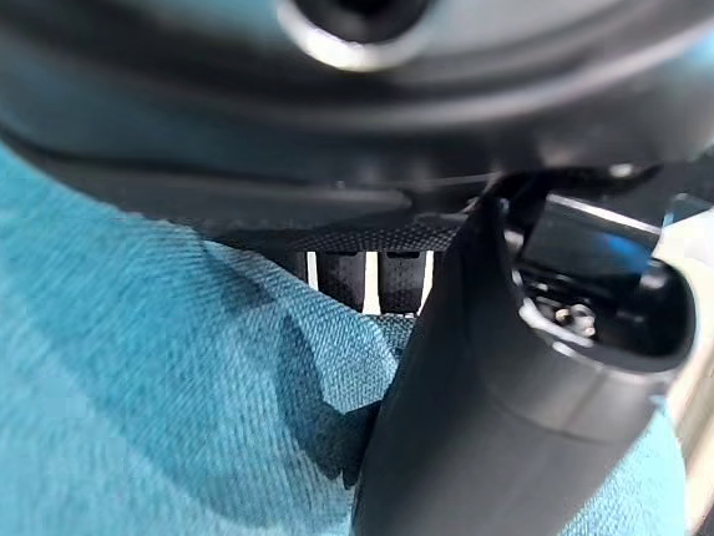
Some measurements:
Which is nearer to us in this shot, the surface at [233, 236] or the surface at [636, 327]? the surface at [636, 327]
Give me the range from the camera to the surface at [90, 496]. 3.3 in
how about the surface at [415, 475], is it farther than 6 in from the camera no
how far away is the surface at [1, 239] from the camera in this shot 3.8 in
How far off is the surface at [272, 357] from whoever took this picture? 4.0 in
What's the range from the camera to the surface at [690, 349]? 2.4 in
